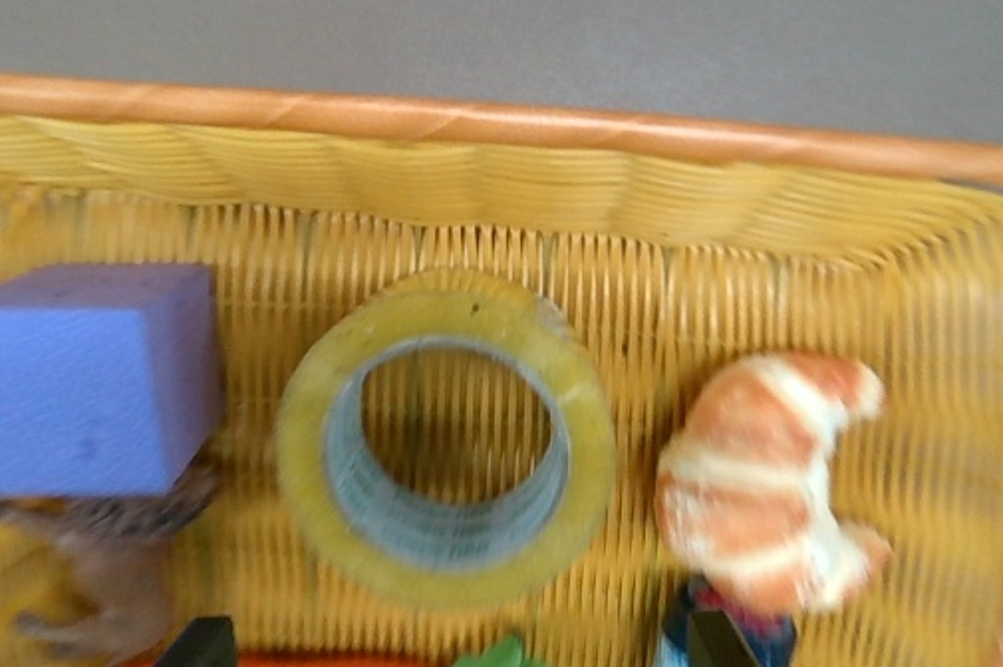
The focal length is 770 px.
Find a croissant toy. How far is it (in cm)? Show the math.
Location: (763, 483)
Edge pixels: (765, 357), (777, 614)
Size in pixels = sqrt((777 - 765)^2 + (614 - 357)^2) = 257 px
True size: about 9.0 cm
Depth = focal length * true size / size in pixels = 770 * 9.0 / 257 = 27.0 cm
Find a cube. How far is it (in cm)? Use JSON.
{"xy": [82, 376], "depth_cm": 22.6}
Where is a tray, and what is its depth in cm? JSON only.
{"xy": [471, 163], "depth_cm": 22.8}
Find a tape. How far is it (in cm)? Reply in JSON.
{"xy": [447, 441], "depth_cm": 30.1}
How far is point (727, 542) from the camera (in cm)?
25.7
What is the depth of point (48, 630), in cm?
28.9
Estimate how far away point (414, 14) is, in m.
0.271
